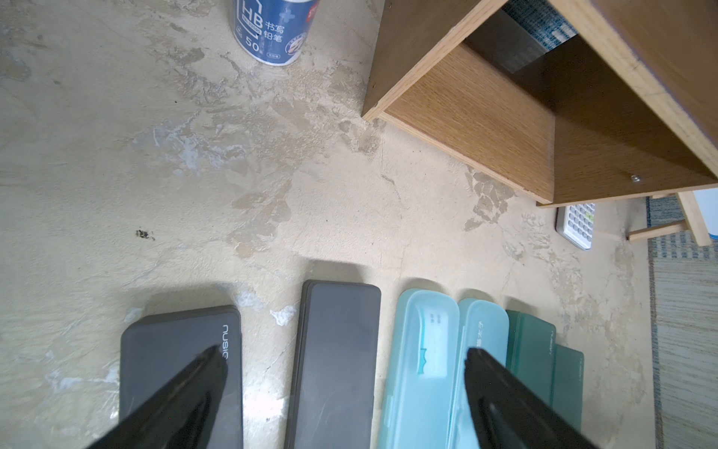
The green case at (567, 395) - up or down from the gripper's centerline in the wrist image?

Down.

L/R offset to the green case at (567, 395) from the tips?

Right: 0.287 m.

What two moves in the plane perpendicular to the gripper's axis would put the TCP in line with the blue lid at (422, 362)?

Right: 0.074 m; down: 0.144 m.

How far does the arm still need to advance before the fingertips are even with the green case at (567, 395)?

Approx. 0.132 m.

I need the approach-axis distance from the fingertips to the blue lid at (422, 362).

Approx. 0.100 m.

